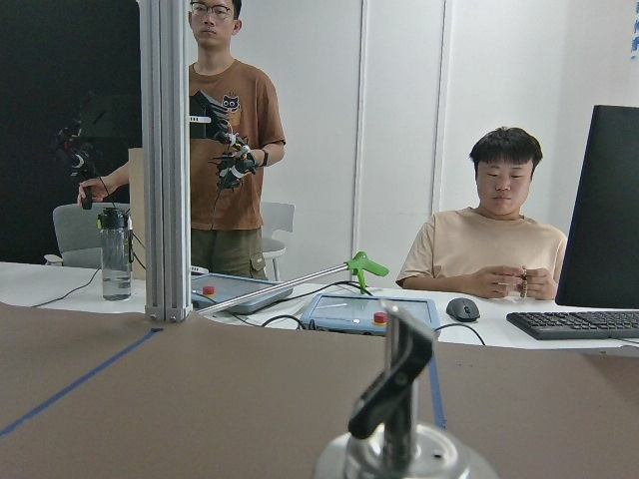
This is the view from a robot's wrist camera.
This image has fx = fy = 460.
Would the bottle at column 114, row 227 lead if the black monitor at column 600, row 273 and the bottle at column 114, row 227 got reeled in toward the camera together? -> No.
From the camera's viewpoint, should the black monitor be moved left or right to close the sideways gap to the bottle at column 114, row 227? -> Left.
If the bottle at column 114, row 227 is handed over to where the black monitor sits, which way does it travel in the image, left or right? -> Right.
